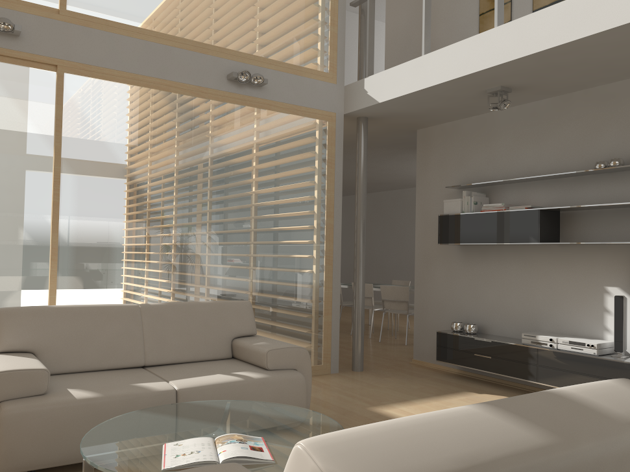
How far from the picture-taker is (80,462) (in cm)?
308

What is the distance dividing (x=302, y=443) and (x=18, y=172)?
158 inches

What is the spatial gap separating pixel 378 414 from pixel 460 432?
3.28 metres

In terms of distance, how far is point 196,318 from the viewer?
420cm

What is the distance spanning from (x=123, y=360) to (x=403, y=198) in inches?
367

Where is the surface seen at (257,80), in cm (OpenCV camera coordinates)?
(-54, -146, 539)

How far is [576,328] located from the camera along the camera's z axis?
495 centimetres

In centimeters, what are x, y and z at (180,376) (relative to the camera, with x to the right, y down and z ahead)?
(-85, 89, 365)

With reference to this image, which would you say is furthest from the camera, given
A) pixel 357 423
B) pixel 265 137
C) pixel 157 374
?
pixel 265 137

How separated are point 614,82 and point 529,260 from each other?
1.70 metres

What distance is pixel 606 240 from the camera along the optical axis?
476cm

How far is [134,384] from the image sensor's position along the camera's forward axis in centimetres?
340

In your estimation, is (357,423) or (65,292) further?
(65,292)

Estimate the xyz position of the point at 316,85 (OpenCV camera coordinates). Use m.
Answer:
(0.01, -1.53, 5.86)

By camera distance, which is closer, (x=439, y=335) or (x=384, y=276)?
(x=439, y=335)

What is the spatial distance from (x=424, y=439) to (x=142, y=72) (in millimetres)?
4425

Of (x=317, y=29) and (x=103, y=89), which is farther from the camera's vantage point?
(x=317, y=29)

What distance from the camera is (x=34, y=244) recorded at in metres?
4.42

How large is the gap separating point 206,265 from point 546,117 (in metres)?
3.39

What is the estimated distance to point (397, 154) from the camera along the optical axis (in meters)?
8.32

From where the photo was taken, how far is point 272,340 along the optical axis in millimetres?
4224

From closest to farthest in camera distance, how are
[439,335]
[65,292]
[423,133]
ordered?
[65,292], [439,335], [423,133]

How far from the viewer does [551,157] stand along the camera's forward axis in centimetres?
522
